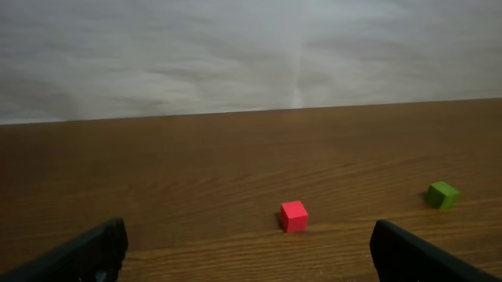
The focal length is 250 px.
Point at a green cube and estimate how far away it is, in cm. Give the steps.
Pixel: (443, 194)
Edge pixels: (436, 207), (447, 183)
Size in pixels = √((447 − 436)² + (207 − 183)²) = 26 px
Actual size ≈ 3.9 cm
Depth = focal length × actual size ÷ size in pixels = 250 × 3.9 ÷ 26 = 37.5 cm
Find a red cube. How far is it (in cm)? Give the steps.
Pixel: (294, 217)
Edge pixels: (294, 201), (294, 232)
Size in pixels = 232 − 201 = 31 px
Actual size ≈ 3.8 cm
Depth = focal length × actual size ÷ size in pixels = 250 × 3.8 ÷ 31 = 30.6 cm
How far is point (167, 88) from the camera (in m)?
0.600
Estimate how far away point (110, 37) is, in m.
0.528
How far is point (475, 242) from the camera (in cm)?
30.9
